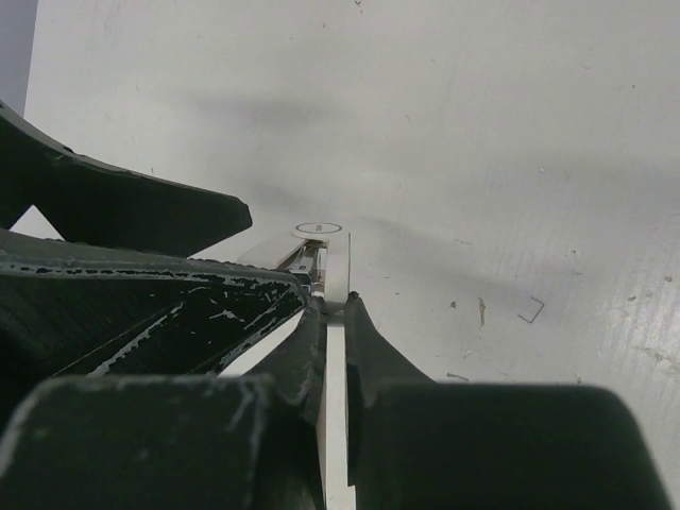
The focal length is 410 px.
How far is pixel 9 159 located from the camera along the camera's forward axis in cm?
16.4

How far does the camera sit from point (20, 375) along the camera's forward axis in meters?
0.100

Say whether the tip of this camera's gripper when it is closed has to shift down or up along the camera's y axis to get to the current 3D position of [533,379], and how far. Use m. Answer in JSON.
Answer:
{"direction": "down", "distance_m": 0.046}

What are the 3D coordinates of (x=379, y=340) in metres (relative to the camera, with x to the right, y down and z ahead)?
(0.009, 0.021, 0.103)

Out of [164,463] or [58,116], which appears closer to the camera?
[164,463]

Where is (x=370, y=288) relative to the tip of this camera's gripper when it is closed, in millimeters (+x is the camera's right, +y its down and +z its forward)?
(20, 2, 116)

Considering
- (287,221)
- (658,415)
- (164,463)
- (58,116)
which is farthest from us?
(58,116)

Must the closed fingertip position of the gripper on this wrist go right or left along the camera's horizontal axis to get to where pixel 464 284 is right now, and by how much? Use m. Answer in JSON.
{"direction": "right", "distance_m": 0.071}

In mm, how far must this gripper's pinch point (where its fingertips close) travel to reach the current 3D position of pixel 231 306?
44

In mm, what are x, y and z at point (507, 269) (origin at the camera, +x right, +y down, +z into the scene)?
(90, 6, 224)

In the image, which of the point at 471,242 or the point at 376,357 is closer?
the point at 376,357

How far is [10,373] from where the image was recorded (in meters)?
0.099

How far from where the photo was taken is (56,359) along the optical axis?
102mm

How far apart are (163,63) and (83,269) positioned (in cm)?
35.7

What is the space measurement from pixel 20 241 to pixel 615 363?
236mm

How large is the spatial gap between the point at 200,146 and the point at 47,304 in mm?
282

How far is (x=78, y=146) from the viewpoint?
45.9 cm

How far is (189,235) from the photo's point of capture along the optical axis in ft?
0.658

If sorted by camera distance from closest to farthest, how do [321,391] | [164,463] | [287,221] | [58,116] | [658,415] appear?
[164,463] → [321,391] → [658,415] → [287,221] → [58,116]

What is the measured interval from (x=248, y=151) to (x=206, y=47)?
11.0 centimetres

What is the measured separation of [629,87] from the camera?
197 millimetres

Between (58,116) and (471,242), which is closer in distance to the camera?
(471,242)

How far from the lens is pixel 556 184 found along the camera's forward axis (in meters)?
0.212

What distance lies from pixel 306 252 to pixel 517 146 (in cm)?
13.6

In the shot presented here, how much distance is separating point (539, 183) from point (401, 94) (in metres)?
0.101

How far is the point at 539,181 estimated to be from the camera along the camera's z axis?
0.710ft

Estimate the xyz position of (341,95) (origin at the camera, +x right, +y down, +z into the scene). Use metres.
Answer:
(0.000, -0.111, 0.281)
